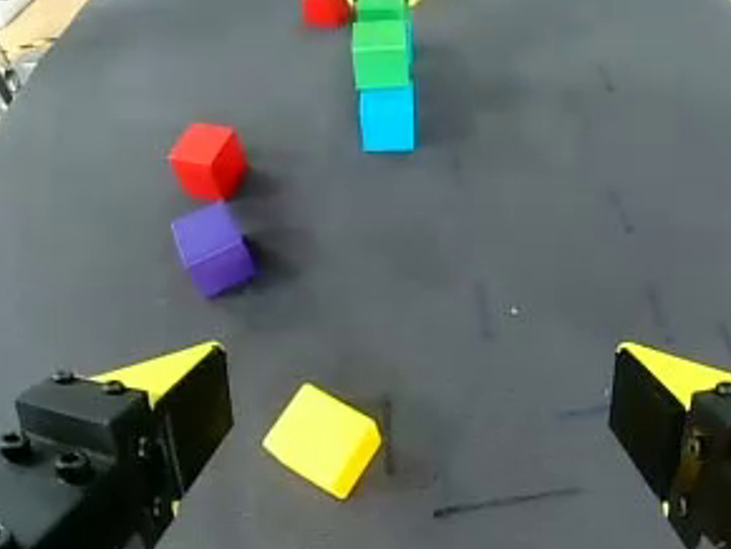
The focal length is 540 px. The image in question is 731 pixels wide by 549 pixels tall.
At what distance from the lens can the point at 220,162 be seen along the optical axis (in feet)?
0.916

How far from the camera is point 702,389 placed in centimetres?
7.5

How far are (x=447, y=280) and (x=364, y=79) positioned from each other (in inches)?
4.71

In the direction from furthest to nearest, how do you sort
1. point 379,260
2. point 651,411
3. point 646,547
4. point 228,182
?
1. point 228,182
2. point 379,260
3. point 646,547
4. point 651,411

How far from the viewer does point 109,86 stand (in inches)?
14.88

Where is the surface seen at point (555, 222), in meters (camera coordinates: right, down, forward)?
(0.097, -0.025, 0.261)

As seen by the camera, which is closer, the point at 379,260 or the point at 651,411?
the point at 651,411

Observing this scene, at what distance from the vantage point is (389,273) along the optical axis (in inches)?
10.12

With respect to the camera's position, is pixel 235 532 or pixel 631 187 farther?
pixel 631 187

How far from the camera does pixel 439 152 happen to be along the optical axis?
297 mm

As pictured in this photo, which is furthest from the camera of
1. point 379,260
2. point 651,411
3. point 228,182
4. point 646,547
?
point 228,182

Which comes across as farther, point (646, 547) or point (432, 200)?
point (432, 200)

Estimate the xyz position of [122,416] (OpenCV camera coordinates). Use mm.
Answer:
(-38, 23, 75)

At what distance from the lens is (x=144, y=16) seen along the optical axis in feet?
1.445

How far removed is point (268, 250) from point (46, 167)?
200 mm

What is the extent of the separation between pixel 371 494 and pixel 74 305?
0.607 ft

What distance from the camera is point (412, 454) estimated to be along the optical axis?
8.19 inches

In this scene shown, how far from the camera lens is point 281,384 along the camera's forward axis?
0.759 feet

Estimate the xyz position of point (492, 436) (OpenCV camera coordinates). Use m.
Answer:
(0.049, 0.068, 0.207)

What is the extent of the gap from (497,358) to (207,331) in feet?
0.441

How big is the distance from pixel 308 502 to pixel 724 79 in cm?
38.1

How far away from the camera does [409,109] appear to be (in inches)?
11.18

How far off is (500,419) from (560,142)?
0.171m
